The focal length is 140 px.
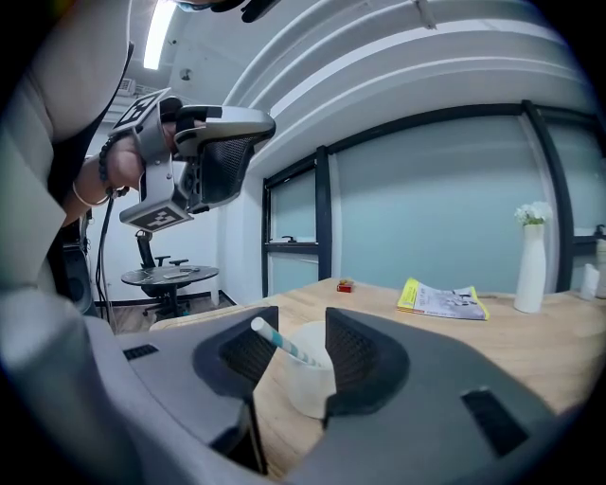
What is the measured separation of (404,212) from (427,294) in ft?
1.871

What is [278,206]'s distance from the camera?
161.2 centimetres

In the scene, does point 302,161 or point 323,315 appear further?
point 302,161

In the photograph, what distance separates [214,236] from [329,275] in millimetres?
1697

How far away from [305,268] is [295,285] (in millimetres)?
233

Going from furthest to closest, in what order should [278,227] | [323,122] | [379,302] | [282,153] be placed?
[278,227]
[282,153]
[323,122]
[379,302]

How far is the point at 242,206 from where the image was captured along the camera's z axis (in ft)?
5.008

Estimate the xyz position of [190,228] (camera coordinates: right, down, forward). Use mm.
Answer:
(-1785, -182, 1898)

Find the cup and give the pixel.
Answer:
[308,384]

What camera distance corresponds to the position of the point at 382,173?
2.781 ft

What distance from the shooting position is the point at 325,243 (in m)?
1.061

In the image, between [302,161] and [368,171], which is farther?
[302,161]

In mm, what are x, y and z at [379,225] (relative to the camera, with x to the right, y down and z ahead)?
(495, -95, 878)

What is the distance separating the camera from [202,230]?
2028 millimetres

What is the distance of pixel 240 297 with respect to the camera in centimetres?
159.6

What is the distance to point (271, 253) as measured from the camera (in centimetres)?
168.0

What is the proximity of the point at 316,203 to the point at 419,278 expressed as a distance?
0.889 meters

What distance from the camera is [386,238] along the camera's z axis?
84.4 cm
